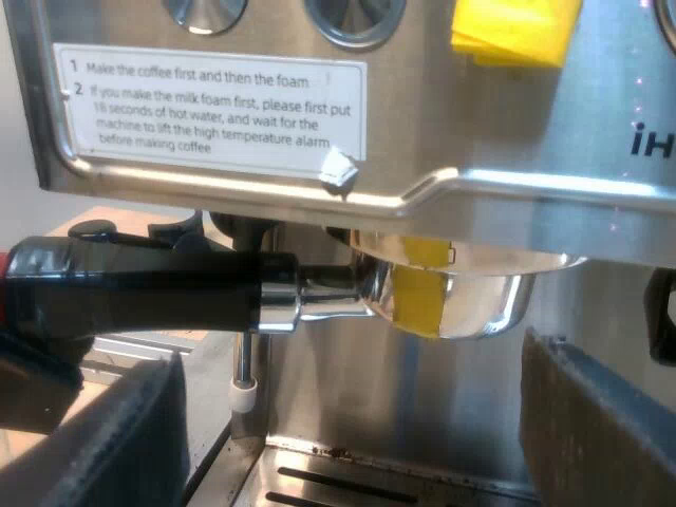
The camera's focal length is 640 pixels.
Guess how far the instruction label is from the lens. (Unit: cm)

about 14.5 centimetres

Is the instruction label's width bigger than 1 centimetre? (Y/N)

Y

farther from camera: the espresso machine or the metal holder?

the metal holder

